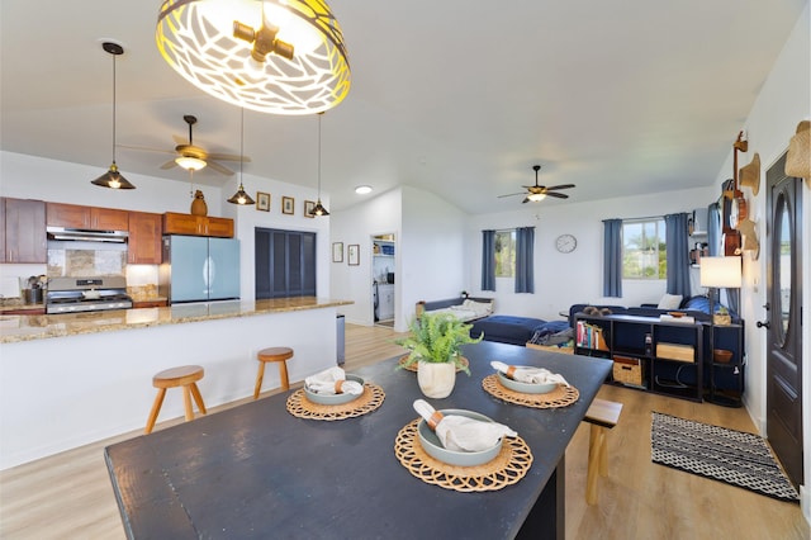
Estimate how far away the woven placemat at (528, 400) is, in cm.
135.4
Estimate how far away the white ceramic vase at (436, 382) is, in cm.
132.5
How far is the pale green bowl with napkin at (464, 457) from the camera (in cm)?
88.6
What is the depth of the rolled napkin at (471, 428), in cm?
94.8
